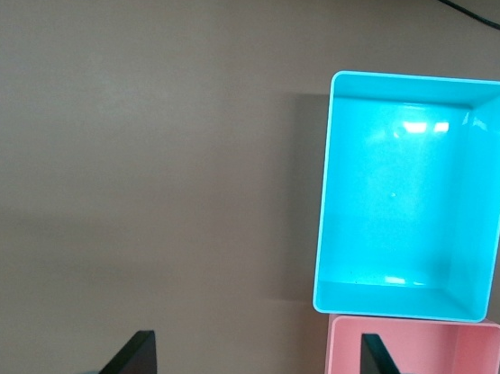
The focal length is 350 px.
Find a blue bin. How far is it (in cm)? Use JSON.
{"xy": [421, 146], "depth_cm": 54.7}
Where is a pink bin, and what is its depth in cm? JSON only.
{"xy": [457, 354], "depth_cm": 58.8}
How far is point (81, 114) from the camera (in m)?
0.549
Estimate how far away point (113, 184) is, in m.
0.564
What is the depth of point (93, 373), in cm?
60.4
